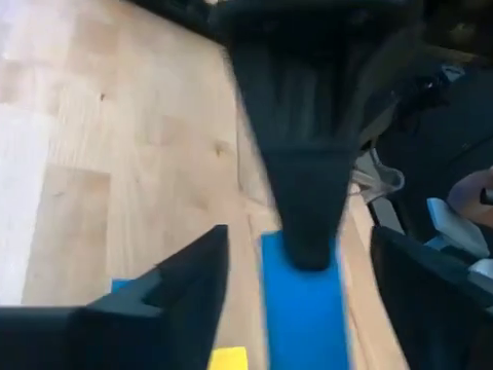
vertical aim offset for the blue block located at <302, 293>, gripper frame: down by 0.8 centimetres
